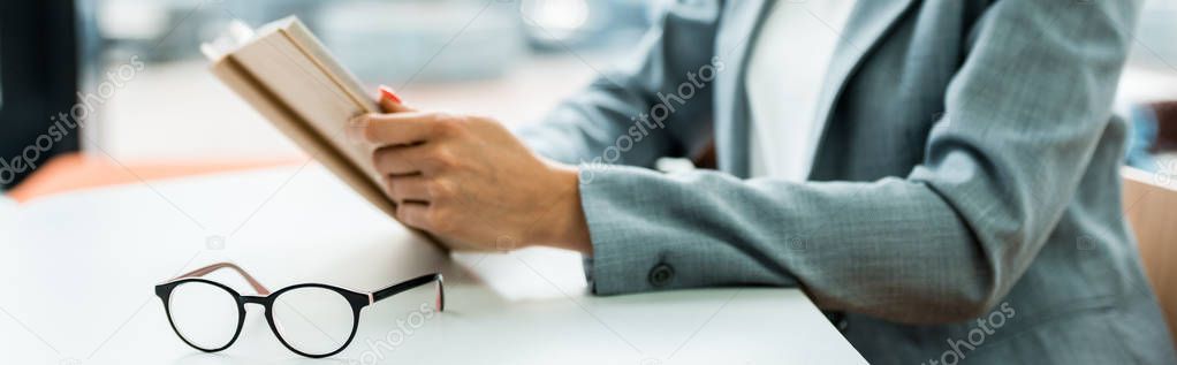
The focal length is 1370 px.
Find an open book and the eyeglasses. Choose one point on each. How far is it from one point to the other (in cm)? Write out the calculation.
Open book: at (301, 97), depth ~ 88.1 cm
Eyeglasses: at (282, 308), depth ~ 87.2 cm
Gap in the image plane ~ 13.5 cm
Depth gap = 88.1 - 87.2 = 0.9 cm
Distance = sqrt(gap in the image plane**2 + depth gap**2) = sqrt(13.5**2 + 0.9**2) = 13.5 cm
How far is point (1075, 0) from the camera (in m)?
0.95
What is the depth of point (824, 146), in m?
1.08
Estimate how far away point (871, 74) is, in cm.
104.6
